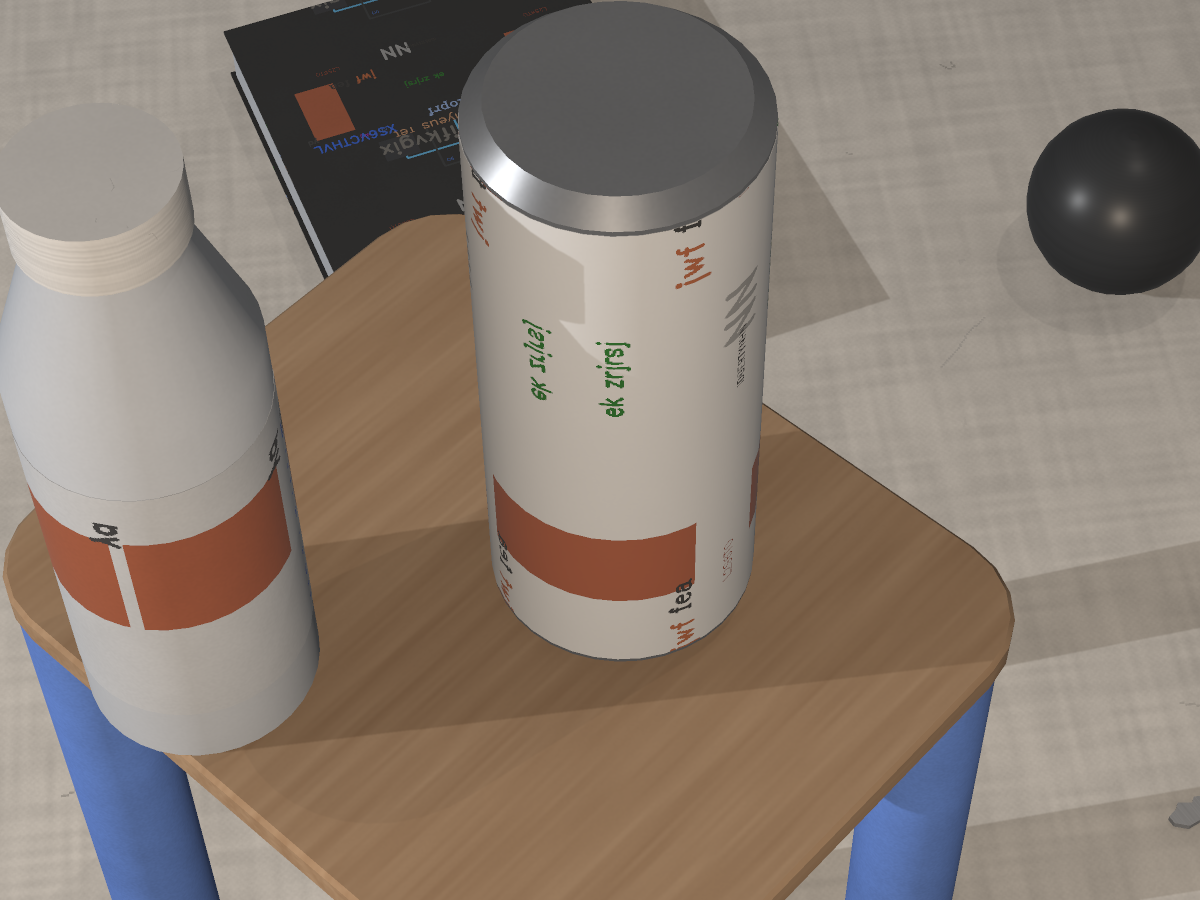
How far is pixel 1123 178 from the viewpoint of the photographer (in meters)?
0.81

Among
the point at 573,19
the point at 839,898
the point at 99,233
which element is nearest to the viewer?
the point at 99,233

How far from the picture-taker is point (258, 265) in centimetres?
86.5

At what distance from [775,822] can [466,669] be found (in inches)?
2.73

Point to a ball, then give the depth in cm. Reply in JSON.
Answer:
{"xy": [1117, 201], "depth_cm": 80.9}

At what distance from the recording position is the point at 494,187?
43.2 cm

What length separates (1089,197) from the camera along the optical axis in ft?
2.66

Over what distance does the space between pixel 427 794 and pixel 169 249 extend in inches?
5.41

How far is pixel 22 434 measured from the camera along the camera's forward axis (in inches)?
17.76

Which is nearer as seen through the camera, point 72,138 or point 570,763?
point 72,138

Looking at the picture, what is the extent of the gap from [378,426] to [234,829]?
0.690ft

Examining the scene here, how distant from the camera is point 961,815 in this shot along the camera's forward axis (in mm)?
593

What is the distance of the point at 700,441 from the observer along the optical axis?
47.7cm

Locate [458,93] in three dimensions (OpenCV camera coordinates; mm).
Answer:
(-47, -118, 882)

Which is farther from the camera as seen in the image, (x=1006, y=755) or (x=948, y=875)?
(x=1006, y=755)

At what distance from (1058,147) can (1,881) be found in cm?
38.3

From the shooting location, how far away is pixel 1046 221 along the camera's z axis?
2.706 feet

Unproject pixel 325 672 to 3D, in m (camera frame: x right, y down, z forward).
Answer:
(-0.054, 0.044, 0.531)
